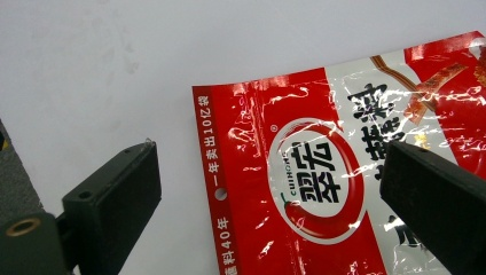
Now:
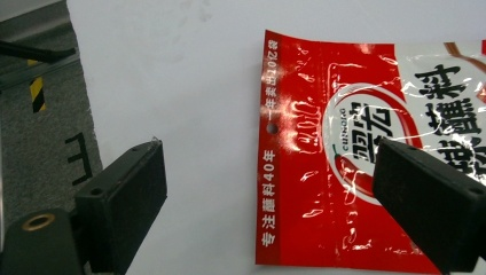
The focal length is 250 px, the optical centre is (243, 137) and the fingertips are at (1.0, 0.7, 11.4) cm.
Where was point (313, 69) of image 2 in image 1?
[248, 115]
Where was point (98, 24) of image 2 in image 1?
[21, 100]
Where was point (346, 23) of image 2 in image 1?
[276, 46]
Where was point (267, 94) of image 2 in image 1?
[209, 158]
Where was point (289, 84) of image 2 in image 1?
[227, 139]
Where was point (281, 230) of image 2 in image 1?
out of view
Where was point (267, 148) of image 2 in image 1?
[219, 216]
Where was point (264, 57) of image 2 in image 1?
[197, 117]
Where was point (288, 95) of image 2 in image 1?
[229, 151]
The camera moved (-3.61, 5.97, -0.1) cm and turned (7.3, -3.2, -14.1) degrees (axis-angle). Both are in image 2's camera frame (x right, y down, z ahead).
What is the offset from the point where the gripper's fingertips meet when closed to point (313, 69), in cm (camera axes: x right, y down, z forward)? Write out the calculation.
Match in image 1: (248, 115)
Lens distortion: small
With the camera's turn undone = (248, 115) rotated by (-7.3, 3.2, 14.1) degrees = (263, 150)
Disparity in y = 150 - 69 = 81 px
Pixels from centre = 150 - 137 = 13 px
Depth = (focal length * move down - pixels from centre * move ahead) / disparity = (250 * 5.97 - 13 * (-0.1)) / 81 = (1492.5 - (-1.3)) / 81 = 1493.8 / 81 = 18.4 cm
Right of the camera = (x - centre x) * depth / focal length = (313 - 243) * 18.4 / 250 = 5.2 cm
Down from the camera = (y - centre y) * depth / focal length = (69 - 137) * 18.4 / 250 = -5.0 cm
Offset = (right, down, depth) - fingertips = (5.2, -5.0, 18.4) - (1.0, 0.7, 11.4) = (4.2, -5.7, 7.0) cm
Between the fingers? no
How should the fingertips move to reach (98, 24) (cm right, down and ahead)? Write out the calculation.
Match in image 1: (21, 100)
Lens distortion: small
With the camera's turn undone = (21, 100) rotated by (-7.3, 3.2, 14.1) degrees = (60, 85)
Disparity in y = 85 - 24 = 61 px
Pixels from centre = 85 - 137 = -52 px
Depth = (focal length * move down - pixels from centre * move ahead) / disparity = (250 * 5.97 - (-52) * (-0.1)) / 61 = (1492.5 - 5.2) / 61 = 1487.3 / 61 = 24.4 cm
Right of the camera ≈ -14.4 cm
Down from the camera ≈ -11.1 cm
Offset = (right, down, depth) - fingertips = (-14.4, -11.1, 24.4) - (1.0, 0.7, 11.4) = (-15.4, -11.8, 13.0) cm
Between the fingers? no
